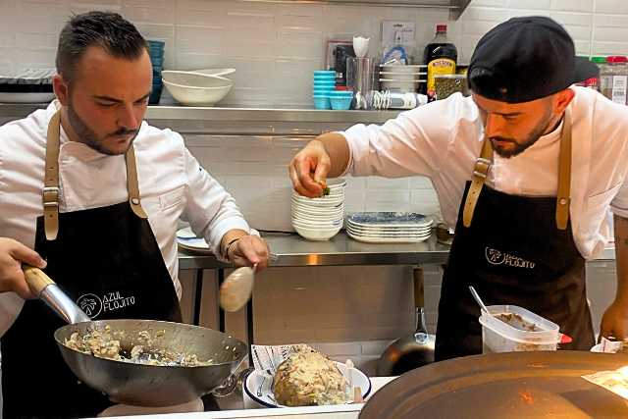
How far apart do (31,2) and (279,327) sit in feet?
6.08

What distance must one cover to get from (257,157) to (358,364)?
1.16 metres

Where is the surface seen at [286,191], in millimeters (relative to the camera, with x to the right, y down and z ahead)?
(-134, -84, 3246)

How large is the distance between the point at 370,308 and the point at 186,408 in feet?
7.18

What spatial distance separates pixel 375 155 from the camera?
6.93ft

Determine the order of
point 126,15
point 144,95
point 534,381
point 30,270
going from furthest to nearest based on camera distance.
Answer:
point 126,15
point 144,95
point 30,270
point 534,381

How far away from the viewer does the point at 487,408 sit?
85cm

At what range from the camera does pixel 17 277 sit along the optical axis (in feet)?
4.95

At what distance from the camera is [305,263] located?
284cm

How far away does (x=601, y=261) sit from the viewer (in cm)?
347

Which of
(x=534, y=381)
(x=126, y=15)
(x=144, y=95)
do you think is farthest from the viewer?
(x=126, y=15)

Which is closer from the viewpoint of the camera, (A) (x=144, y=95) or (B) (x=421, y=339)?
(A) (x=144, y=95)

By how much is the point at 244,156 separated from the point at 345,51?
674mm

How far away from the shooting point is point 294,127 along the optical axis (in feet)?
10.5

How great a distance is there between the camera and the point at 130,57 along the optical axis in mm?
1802

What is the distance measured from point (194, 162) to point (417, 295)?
1.44m

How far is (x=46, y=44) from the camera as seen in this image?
2.94 metres

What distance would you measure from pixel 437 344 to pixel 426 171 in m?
0.55

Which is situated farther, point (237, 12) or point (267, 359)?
point (237, 12)

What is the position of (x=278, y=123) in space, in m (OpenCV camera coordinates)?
(-0.17, -0.40, 3.17)

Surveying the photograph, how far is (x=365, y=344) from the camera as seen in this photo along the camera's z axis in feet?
11.3

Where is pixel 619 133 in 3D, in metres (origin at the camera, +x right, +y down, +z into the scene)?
(0.89, -0.22, 1.97)

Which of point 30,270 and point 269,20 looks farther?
point 269,20
